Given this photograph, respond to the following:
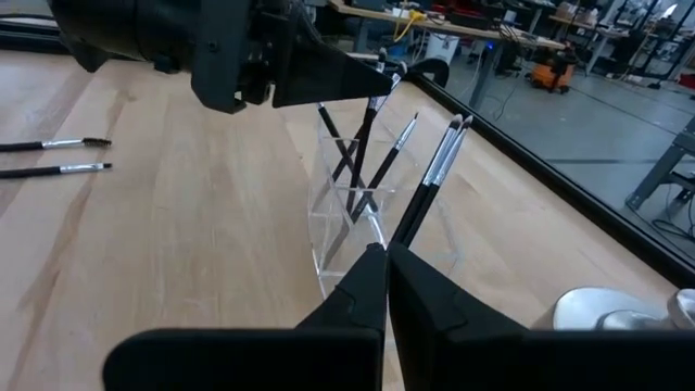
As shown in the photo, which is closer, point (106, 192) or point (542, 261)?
point (106, 192)

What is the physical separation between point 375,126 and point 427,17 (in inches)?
83.59

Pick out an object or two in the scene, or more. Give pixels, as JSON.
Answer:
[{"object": "clear holder", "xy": [338, 244]}]

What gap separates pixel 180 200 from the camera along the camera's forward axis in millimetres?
298

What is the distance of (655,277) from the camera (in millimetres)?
331

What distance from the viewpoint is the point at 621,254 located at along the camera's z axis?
0.35m

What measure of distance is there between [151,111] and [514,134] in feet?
10.07

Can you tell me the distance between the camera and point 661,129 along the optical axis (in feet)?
12.48

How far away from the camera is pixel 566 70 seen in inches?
163.51

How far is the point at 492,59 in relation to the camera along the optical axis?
108.53 inches

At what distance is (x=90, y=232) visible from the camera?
0.825 feet

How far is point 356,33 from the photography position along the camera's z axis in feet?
8.04

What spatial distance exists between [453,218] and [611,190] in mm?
2721

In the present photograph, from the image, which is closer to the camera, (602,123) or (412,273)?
(412,273)

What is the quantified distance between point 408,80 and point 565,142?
290.6 centimetres

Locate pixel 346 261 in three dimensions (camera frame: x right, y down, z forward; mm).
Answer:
(-2, 49, 274)

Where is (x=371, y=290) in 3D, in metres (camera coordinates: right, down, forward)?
(0.005, 0.019, 0.072)

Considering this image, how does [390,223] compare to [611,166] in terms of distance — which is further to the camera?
[611,166]
